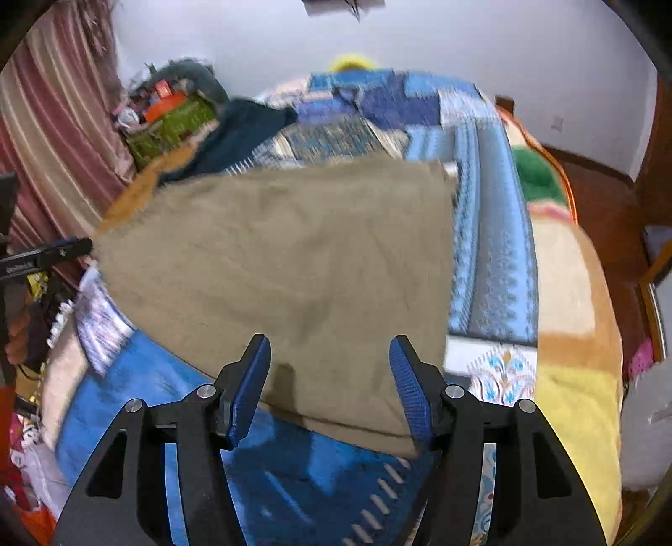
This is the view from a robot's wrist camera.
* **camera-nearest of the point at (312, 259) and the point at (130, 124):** The point at (312, 259).
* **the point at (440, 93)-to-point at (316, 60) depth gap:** 0.655 m.
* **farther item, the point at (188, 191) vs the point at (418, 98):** The point at (418, 98).
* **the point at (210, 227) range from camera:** 0.209 m.
